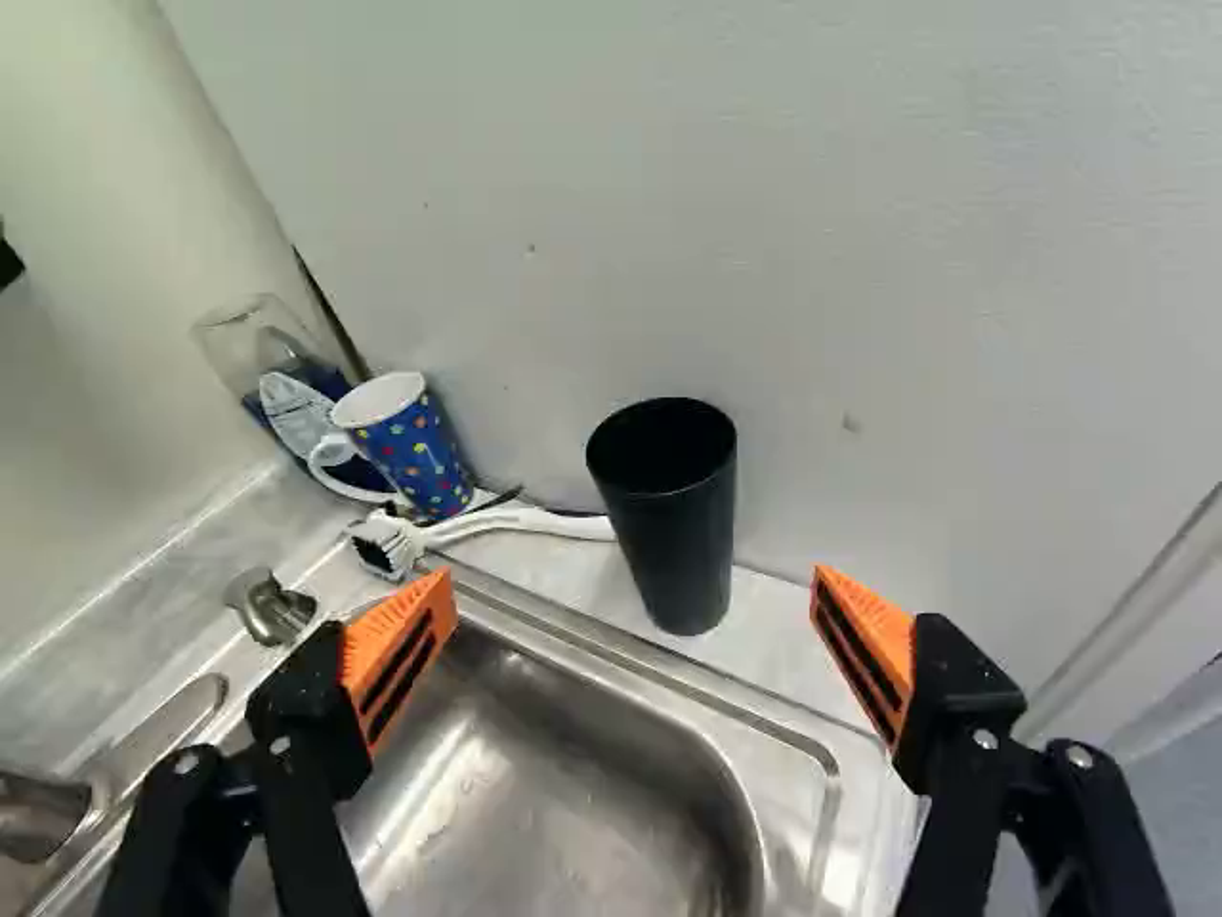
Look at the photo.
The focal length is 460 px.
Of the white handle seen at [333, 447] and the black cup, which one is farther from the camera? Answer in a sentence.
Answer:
Of the two, the black cup and the white handle seen at [333, 447], the farther is the white handle.
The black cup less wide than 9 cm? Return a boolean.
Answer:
true
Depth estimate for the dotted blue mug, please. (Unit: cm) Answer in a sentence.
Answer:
The dotted blue mug lies at roughly 39.7 cm from the camera.
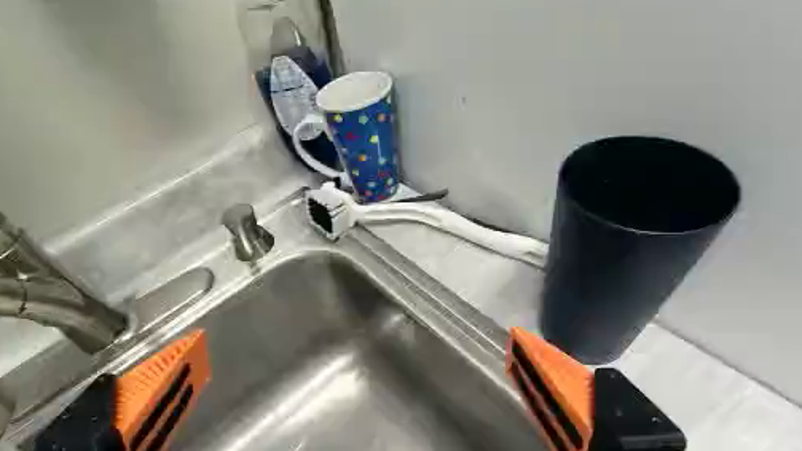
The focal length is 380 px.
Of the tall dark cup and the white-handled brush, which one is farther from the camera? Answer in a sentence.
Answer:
Of the two, the white-handled brush and the tall dark cup, the farther is the white-handled brush.
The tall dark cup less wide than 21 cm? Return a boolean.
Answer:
true
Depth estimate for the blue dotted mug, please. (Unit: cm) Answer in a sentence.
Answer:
The blue dotted mug lies at roughly 42.0 cm from the camera.
